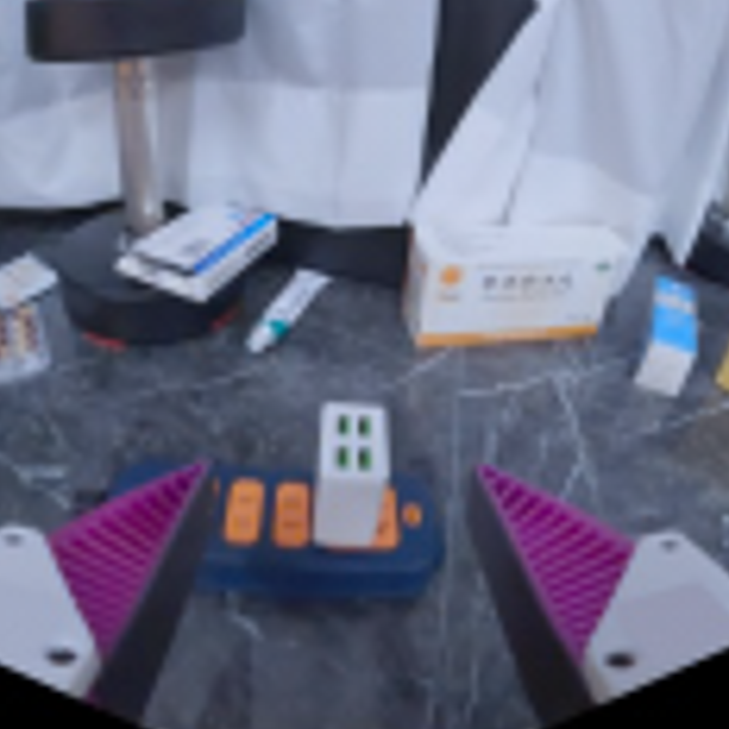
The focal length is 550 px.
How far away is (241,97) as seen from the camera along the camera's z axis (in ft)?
1.33

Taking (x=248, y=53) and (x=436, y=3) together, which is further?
(x=248, y=53)

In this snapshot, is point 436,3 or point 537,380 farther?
point 537,380

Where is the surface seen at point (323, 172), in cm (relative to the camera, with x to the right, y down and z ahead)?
(-3.2, -14.9, 41.1)

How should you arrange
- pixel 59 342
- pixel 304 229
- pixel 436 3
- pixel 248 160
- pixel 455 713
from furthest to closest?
1. pixel 304 229
2. pixel 248 160
3. pixel 59 342
4. pixel 436 3
5. pixel 455 713

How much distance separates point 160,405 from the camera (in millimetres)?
357

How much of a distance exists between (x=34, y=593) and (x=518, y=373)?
0.38 m

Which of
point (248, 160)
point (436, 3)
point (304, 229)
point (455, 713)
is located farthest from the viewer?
point (304, 229)

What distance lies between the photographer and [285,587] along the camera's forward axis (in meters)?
0.25

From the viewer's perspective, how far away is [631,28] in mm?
326

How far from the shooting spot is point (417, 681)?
0.23 m

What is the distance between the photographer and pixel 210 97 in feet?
1.34

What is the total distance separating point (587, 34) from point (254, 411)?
1.232 feet

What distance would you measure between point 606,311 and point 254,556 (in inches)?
15.72

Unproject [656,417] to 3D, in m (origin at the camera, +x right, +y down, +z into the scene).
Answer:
(0.223, 0.050, 0.379)

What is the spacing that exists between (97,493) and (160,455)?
2.01 inches

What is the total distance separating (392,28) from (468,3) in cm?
6.5

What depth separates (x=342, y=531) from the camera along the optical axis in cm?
24.4

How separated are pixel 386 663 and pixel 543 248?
321 millimetres

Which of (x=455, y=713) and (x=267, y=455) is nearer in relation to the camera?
(x=455, y=713)

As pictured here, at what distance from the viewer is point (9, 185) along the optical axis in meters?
0.45

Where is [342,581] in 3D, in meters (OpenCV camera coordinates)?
(-0.010, 0.105, 0.250)

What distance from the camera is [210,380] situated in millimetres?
382
